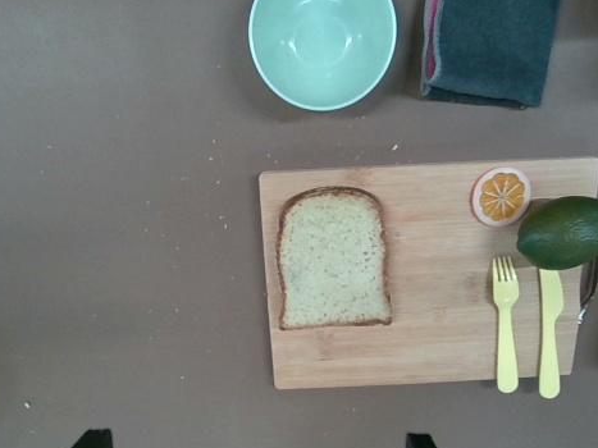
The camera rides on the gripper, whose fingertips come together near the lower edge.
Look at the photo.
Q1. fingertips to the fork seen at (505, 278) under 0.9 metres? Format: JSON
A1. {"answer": true}

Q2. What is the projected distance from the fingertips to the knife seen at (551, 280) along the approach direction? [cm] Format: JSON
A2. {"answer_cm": 34.0}

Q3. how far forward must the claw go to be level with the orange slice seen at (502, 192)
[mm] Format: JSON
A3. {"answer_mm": 322}

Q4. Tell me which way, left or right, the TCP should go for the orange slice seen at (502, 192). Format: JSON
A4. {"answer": "right"}

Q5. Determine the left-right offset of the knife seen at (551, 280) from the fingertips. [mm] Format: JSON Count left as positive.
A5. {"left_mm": -274}

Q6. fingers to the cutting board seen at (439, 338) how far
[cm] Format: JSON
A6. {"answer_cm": 40.2}

